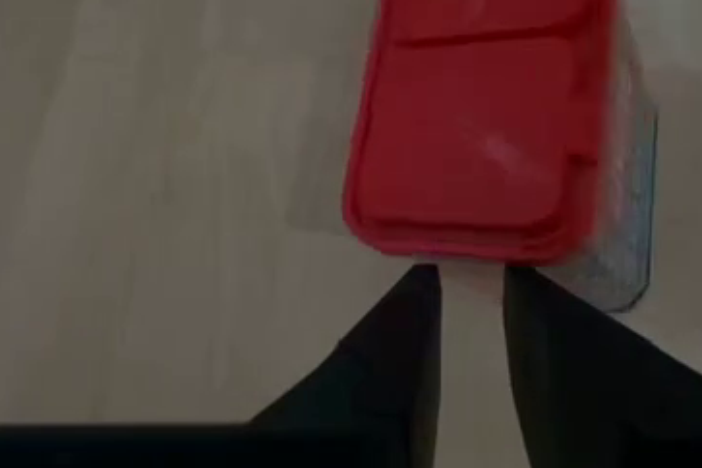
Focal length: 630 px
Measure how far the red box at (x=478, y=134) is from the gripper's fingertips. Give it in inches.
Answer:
The red box at (x=478, y=134) is 1 in away.
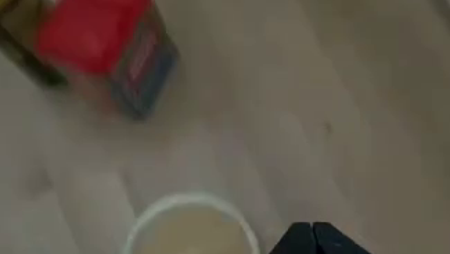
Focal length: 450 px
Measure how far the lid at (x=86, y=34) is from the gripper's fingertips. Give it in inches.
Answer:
The lid at (x=86, y=34) is 8 in away.
